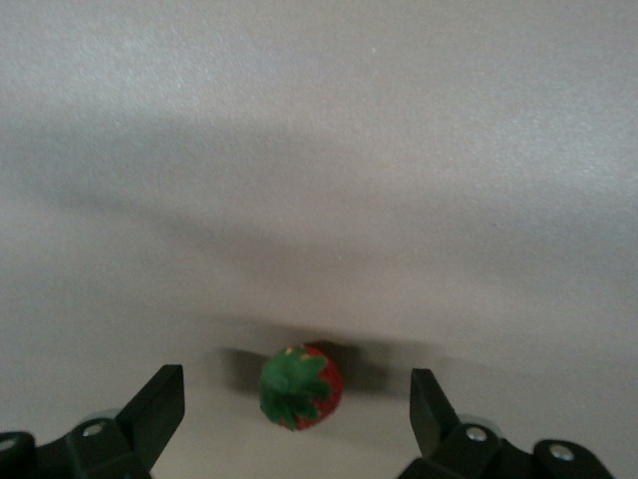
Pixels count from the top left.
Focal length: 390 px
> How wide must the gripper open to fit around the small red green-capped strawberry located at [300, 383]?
31 mm
